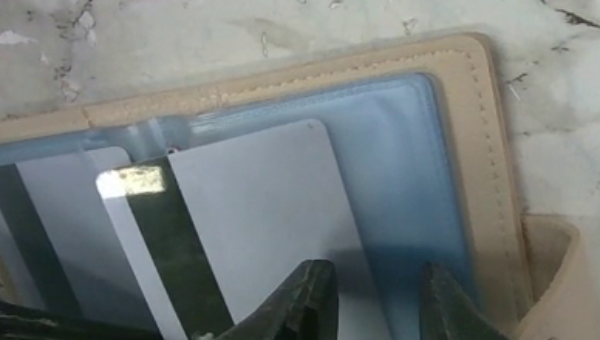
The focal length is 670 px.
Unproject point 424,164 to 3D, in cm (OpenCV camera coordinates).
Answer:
(2.7, -0.1, 14.0)

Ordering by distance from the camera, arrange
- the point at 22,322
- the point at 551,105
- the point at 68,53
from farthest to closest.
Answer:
the point at 68,53
the point at 22,322
the point at 551,105

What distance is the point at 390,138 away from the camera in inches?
5.59

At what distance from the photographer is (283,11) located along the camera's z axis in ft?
0.49

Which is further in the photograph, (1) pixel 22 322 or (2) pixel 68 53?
(2) pixel 68 53

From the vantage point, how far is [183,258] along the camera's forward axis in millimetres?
170

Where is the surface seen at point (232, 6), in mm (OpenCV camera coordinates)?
(-14, -37, 156)

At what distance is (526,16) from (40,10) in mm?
122

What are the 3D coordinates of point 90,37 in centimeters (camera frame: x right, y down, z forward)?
(-5.1, -3.3, 17.8)

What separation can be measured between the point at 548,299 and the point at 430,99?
4.8cm

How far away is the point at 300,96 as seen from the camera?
151 millimetres

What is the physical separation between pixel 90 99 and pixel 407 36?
0.292 feet

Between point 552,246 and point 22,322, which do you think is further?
point 22,322

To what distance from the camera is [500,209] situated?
0.449 feet

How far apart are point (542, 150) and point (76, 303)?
0.14m

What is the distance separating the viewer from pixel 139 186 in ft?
0.56

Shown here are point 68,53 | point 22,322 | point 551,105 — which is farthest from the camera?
point 68,53

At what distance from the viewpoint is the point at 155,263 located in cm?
17.4

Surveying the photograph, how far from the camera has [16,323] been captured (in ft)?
0.53

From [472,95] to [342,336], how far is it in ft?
0.22

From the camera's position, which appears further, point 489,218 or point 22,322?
point 22,322

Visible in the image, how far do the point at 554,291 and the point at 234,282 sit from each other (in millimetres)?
76

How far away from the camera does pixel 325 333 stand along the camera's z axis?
127mm
